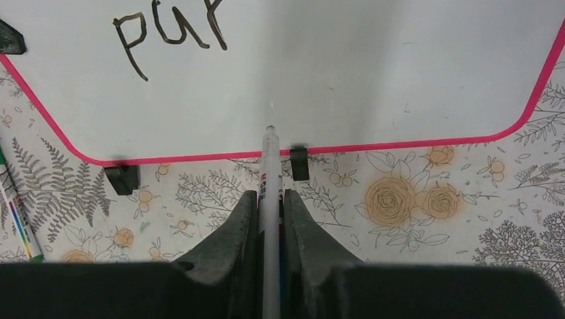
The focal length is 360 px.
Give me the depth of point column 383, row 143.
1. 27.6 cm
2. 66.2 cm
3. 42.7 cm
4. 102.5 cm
1.
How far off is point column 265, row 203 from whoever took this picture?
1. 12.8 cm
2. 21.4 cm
1.
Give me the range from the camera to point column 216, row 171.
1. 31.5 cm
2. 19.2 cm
1.
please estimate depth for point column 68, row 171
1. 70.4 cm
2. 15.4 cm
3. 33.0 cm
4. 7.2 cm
3.
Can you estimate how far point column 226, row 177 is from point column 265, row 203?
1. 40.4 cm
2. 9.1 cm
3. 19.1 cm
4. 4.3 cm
3.
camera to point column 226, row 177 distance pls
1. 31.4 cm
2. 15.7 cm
1.
